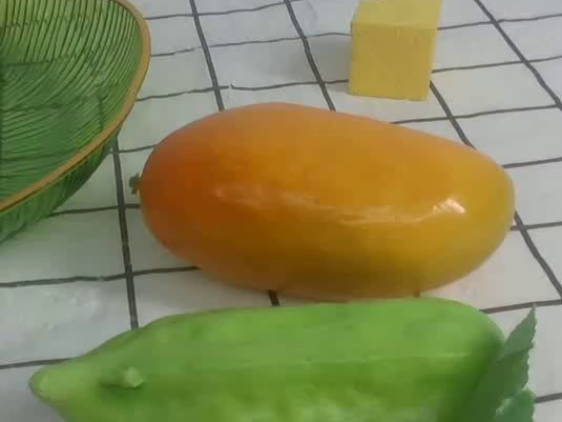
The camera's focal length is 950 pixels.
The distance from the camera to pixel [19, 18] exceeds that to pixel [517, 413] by 9 inches.
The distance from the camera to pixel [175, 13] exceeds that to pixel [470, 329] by 10 inches.
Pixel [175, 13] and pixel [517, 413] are 13 inches apart.
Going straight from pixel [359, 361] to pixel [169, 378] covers 2 inches.
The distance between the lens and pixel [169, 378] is 10 inches.
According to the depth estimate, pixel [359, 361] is 10 inches from the camera.
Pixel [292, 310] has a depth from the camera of 10 inches.
